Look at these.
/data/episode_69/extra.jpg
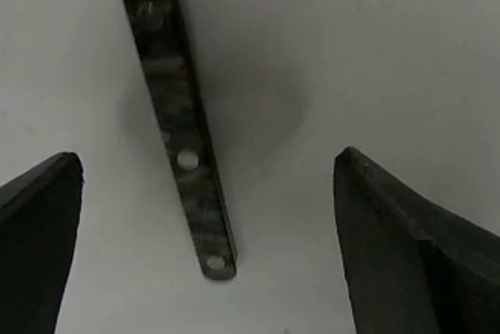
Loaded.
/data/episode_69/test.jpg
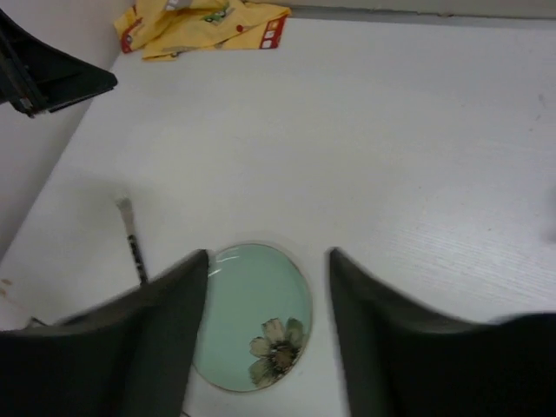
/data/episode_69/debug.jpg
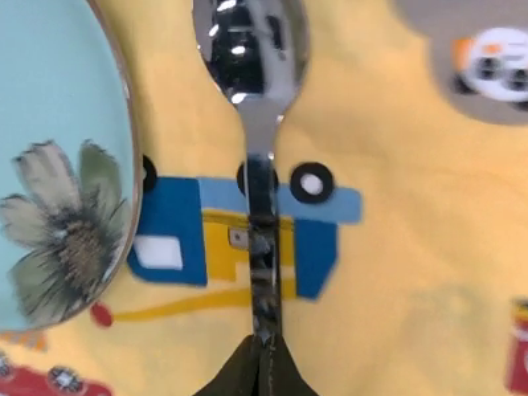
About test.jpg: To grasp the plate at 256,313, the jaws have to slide left.
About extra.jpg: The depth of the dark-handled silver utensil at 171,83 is 16 cm.
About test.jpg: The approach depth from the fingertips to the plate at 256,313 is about 12 cm.
